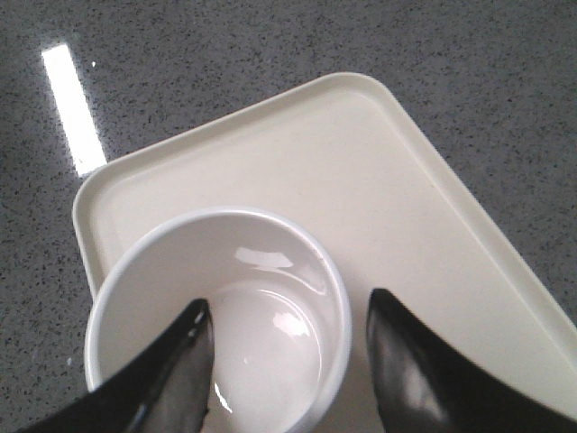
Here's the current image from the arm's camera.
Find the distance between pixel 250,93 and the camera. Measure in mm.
330 mm

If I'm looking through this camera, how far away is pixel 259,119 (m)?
0.312 m

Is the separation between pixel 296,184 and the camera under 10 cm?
No

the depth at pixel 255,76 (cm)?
33.7 cm

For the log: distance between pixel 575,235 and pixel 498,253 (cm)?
5.1 cm

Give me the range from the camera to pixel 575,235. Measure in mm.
262 mm

